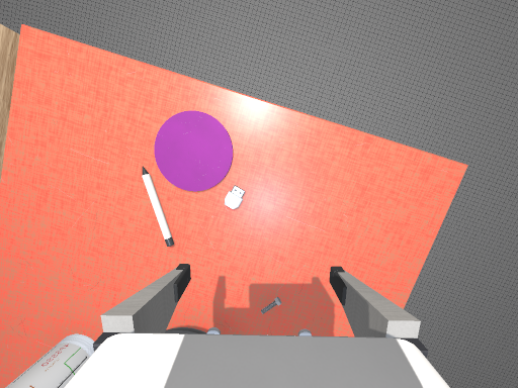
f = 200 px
lateral gap from the jaws to the bolt: 1.5 centimeters to the right.
lateral gap from the jaws to the plug: 3.3 centimeters to the left.
lateral gap from the jaws to the pen: 13.1 centimeters to the left.
lateral gap from the jaws to the coaster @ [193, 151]: 8.3 centimeters to the left.
lateral gap from the jaws to point [64, 72]: 24.2 centimeters to the left.
lateral gap from the jaws to point [398, 255]: 18.0 centimeters to the right.
